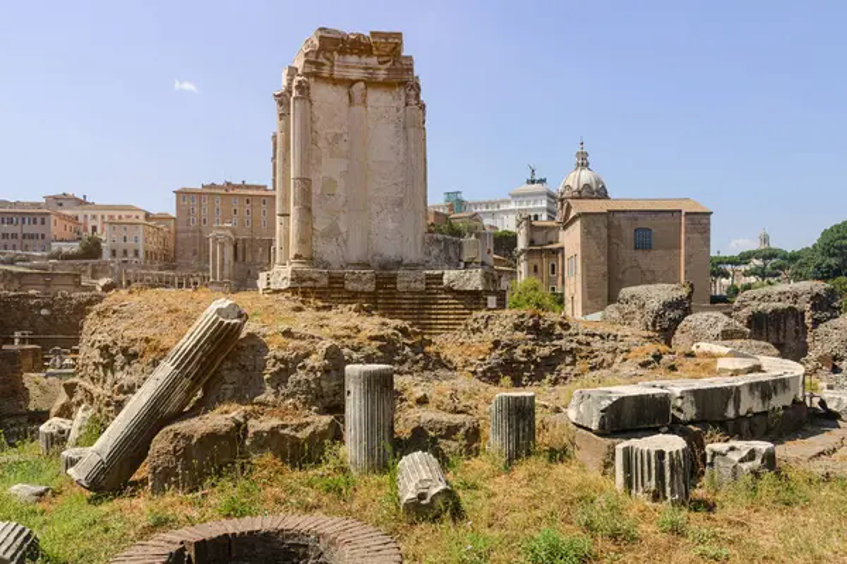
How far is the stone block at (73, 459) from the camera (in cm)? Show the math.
Edge pixels: (62, 471), (88, 447)
Real span ≈ 36.9 cm
Span in the image = √((88 − 62)² + (471 − 447)²) = 35 px
Focal length ≈ 610 px
Distance from the camera = focal length × real span / span in the image = 610 × 36.9 / 35 = 643.1 cm
